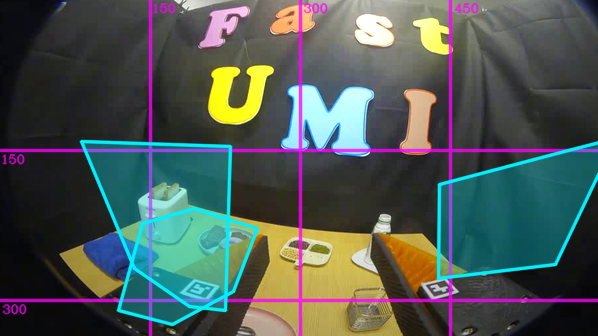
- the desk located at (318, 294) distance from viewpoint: 45.0 cm
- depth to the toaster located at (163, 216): 54.8 cm
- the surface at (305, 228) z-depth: 91.2 cm
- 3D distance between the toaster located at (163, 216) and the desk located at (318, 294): 49.9 cm
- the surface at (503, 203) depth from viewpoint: 54.1 cm
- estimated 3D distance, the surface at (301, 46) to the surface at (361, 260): 99.3 cm
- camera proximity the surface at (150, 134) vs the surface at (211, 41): the surface at (211, 41)
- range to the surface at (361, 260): 60.8 cm
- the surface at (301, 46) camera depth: 81.4 cm
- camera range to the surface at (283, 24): 80.4 cm
